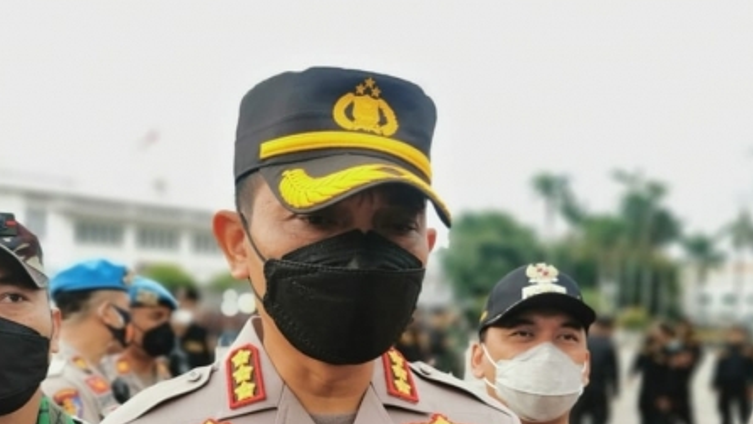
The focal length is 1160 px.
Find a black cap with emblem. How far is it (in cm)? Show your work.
Pixel: (336, 135)
Edge pixels: (237, 134), (431, 139)
Apparent span = sqrt((431 - 237)**2 + (139 - 134)**2) = 194 px
True span ~ 17.4 cm
Distance = focal length * true span / apparent span = 1160 * 17.4 / 194 = 104.0 cm
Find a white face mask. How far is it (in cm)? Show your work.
Pixel: (537, 382)
Edge pixels: (485, 379), (583, 385)
Apparent span = sqrt((583 - 485)**2 + (385 - 379)**2) = 98 px
True span ~ 12.9 cm
Distance = focal length * true span / apparent span = 1160 * 12.9 / 98 = 152.7 cm
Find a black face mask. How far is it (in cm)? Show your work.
Pixel: (343, 296)
Edge pixels: (262, 303), (421, 289)
Apparent span = sqrt((421 - 262)**2 + (303 - 289)**2) = 160 px
True span ~ 14.1 cm
Distance = focal length * true span / apparent span = 1160 * 14.1 / 160 = 102.2 cm
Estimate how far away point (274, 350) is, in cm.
109.5
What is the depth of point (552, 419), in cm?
153.7
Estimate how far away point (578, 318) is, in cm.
156.5
